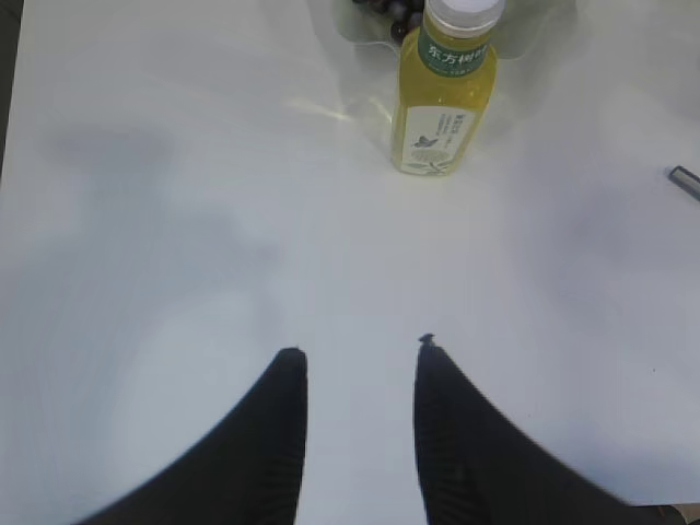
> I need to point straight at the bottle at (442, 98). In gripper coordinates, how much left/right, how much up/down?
Go 5.3 centimeters right and 3.7 centimeters up.
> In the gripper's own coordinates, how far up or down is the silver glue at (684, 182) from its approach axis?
Move 4.0 centimeters down.
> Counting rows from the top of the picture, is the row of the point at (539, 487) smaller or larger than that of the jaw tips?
The row number is larger for the point at (539, 487).
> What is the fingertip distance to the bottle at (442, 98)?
My estimate: 25.3 centimeters.
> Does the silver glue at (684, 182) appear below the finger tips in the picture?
No.
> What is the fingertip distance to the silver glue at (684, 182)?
My estimate: 43.7 centimeters.
